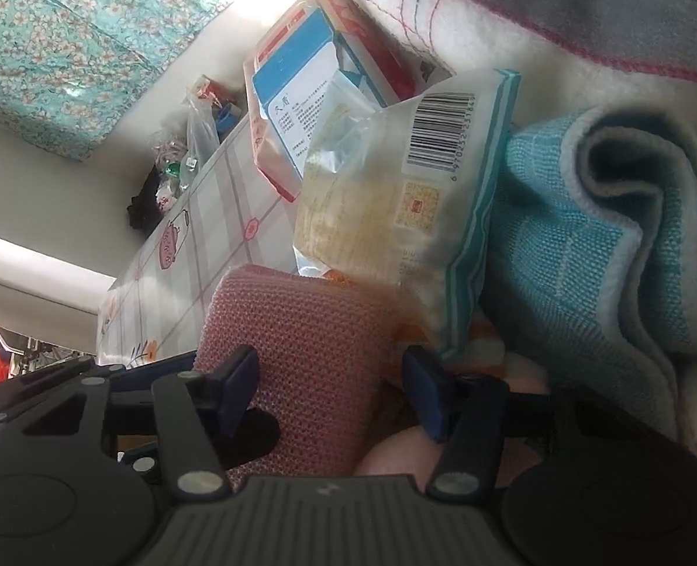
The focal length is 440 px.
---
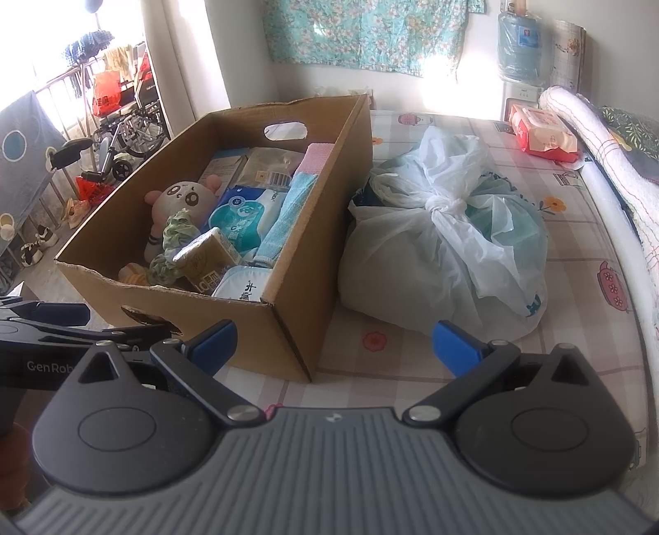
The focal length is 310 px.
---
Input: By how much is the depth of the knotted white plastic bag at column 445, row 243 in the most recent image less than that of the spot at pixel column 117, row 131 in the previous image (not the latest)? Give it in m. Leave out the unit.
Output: 1.424
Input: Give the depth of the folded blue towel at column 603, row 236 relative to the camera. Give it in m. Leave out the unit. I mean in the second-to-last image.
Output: 0.083
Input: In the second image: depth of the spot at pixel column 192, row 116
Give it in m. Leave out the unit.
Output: 1.634
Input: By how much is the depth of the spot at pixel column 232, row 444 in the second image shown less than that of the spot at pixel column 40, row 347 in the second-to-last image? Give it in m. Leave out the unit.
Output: 1.697
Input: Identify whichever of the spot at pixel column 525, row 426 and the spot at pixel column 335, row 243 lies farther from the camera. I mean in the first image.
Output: spot at pixel column 335, row 243
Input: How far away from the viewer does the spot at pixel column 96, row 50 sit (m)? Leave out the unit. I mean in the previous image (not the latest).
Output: 1.337
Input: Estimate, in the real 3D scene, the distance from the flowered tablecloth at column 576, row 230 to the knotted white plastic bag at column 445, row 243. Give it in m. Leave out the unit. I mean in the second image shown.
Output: 0.249
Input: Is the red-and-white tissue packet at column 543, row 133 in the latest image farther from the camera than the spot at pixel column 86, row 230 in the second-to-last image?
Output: Nope.
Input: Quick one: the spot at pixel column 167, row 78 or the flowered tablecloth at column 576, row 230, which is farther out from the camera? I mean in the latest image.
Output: spot at pixel column 167, row 78
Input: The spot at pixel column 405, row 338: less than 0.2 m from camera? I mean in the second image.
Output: Nope.
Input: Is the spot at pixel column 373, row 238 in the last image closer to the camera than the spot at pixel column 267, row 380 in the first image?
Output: Nope.
